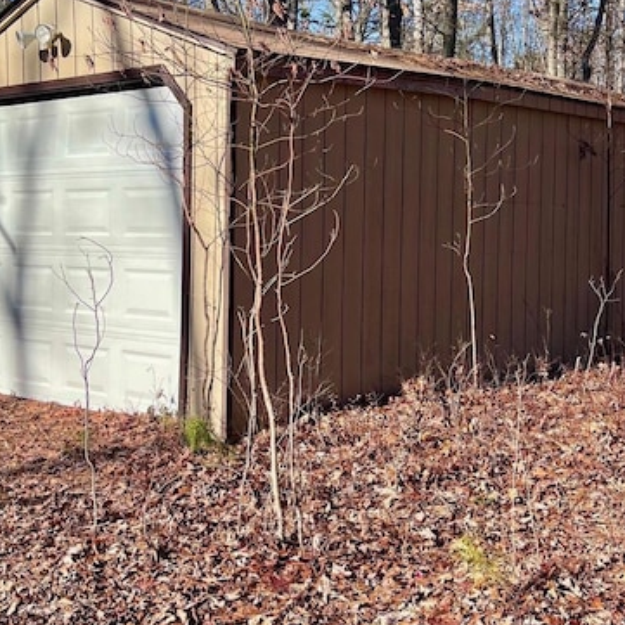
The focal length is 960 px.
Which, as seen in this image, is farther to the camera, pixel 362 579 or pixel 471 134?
pixel 471 134

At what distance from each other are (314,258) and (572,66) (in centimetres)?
1816

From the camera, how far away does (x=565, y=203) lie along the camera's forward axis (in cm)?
847

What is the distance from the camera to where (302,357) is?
618cm

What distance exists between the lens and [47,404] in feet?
24.5

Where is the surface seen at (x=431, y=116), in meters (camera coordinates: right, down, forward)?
(0.89, -1.46, 7.10)

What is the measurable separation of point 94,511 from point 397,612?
1.80 m

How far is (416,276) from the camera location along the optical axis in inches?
279

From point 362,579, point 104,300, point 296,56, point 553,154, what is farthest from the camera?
point 553,154

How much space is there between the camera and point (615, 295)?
30.3 feet

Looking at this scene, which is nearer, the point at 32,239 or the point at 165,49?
the point at 165,49

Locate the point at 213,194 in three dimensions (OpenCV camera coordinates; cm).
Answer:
(-62, -74, 598)

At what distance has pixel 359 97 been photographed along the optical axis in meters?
6.49

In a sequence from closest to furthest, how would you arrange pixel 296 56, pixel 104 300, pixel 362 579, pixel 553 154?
pixel 362 579 < pixel 296 56 < pixel 104 300 < pixel 553 154

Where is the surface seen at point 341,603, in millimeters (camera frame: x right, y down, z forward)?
(116, 1137, 3828)

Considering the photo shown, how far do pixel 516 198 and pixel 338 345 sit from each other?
7.62 feet

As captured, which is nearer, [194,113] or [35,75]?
[194,113]

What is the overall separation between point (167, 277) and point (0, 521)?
2110 mm

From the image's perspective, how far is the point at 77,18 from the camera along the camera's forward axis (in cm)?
688

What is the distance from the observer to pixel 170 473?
5407 mm

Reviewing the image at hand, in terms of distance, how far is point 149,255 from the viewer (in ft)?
21.6

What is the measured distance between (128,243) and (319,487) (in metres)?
2.56

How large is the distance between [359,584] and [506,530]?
0.84 metres
